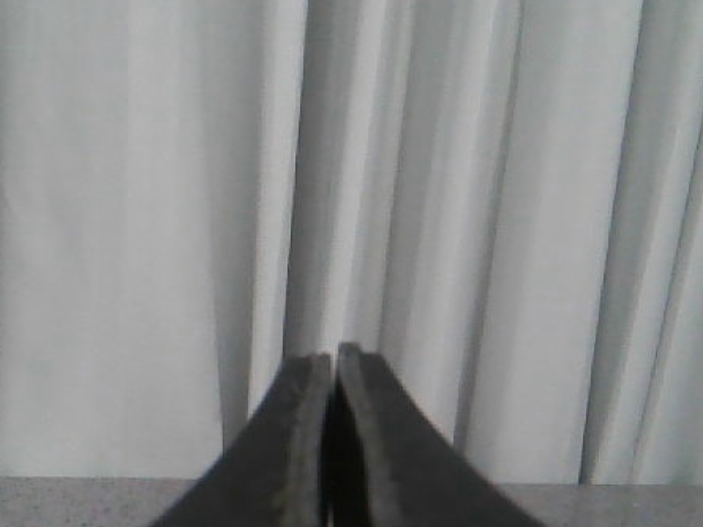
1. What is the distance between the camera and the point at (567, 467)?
Around 30.8 inches.
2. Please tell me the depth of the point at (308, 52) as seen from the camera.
Around 26.4 inches.
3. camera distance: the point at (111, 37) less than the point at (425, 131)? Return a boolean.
True
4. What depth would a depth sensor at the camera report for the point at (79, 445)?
Around 25.9 inches.
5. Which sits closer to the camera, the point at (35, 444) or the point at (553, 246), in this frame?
The point at (35, 444).
